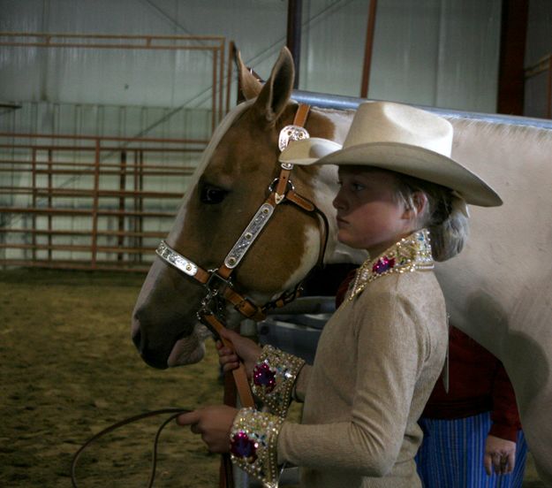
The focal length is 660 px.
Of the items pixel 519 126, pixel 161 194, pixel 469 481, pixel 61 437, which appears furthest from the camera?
pixel 161 194

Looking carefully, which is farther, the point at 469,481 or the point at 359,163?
the point at 469,481

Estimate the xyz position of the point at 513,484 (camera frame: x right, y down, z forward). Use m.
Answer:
(0.74, 0.75, 2.06)

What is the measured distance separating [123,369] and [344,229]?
417 cm

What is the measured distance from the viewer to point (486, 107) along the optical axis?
1214 centimetres

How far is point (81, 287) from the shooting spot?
8844 mm

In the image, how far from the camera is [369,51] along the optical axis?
10.3 ft

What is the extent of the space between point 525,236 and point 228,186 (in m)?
0.71

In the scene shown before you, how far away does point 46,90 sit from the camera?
1240 centimetres

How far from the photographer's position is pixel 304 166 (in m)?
1.65

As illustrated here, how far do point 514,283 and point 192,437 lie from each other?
265 cm

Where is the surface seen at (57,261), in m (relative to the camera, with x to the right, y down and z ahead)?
(-3.87, 0.31, 11.73)

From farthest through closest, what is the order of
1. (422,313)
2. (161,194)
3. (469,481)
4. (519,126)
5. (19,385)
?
(161,194), (19,385), (469,481), (519,126), (422,313)

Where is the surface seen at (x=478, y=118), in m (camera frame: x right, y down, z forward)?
(0.56, -0.35, 1.83)

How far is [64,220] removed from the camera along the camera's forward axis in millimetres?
12141

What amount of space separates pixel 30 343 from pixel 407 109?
502cm

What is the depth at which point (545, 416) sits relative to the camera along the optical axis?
4.53ft

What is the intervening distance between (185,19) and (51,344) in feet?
27.9

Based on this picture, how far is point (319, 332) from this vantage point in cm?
258

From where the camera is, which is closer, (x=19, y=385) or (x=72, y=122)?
(x=19, y=385)

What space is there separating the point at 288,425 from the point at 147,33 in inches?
487

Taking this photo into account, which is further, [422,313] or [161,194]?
[161,194]

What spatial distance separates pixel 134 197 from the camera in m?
11.8
